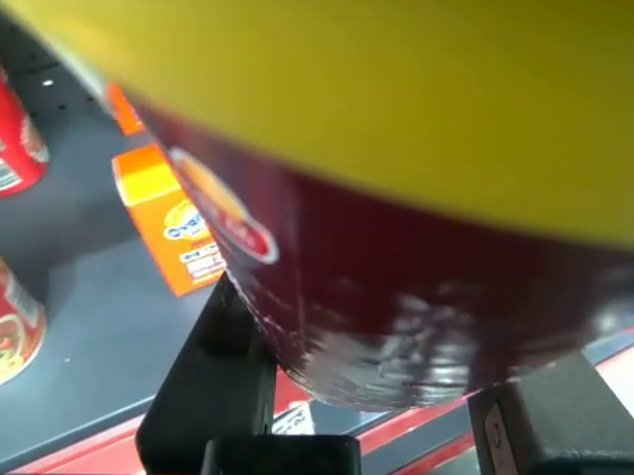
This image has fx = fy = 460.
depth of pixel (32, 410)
27 cm
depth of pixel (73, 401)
27 cm
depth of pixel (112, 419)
27 cm
